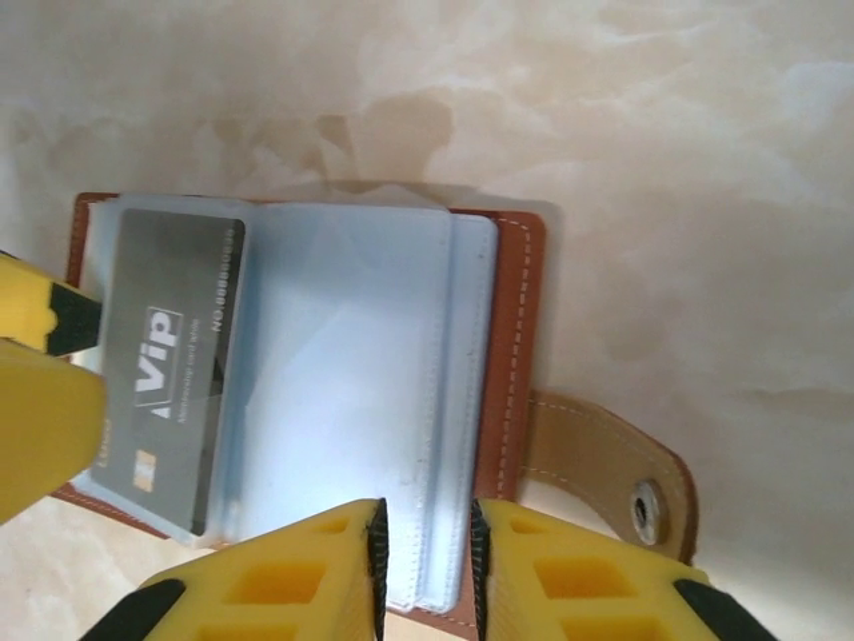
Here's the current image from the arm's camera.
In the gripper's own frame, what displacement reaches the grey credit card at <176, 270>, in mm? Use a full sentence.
Move the gripper 72 mm to the left, 22 mm up and 73 mm forward.
